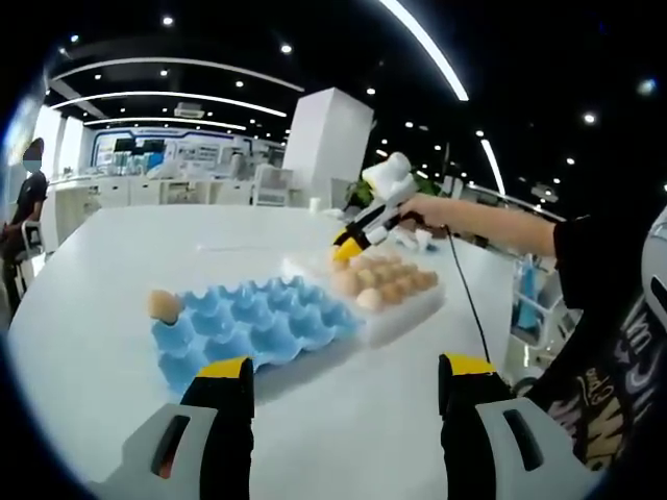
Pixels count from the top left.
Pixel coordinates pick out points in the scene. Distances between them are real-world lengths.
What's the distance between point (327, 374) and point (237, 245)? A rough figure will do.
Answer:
about 42 centimeters
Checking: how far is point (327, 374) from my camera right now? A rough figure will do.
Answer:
about 22 centimeters
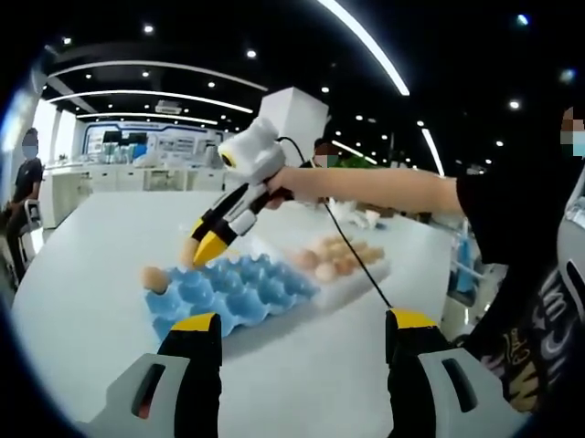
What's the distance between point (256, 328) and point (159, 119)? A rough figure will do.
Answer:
about 749 centimeters
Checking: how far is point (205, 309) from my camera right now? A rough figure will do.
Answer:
about 19 centimeters
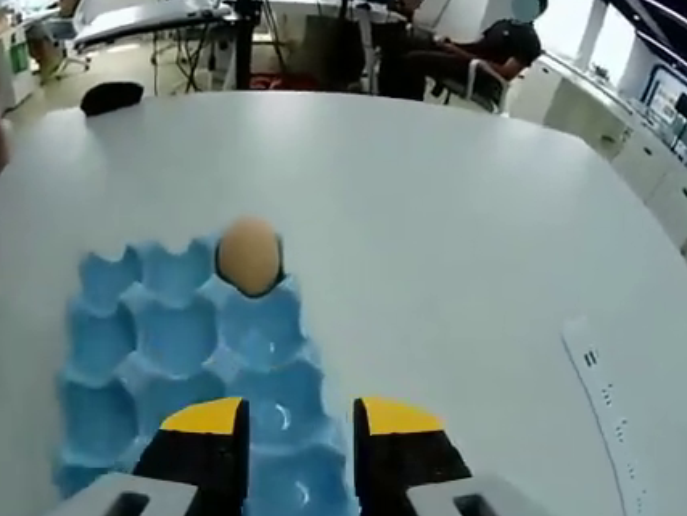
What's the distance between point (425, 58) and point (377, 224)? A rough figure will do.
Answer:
about 160 centimeters
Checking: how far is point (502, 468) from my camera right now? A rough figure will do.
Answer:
about 18 centimeters
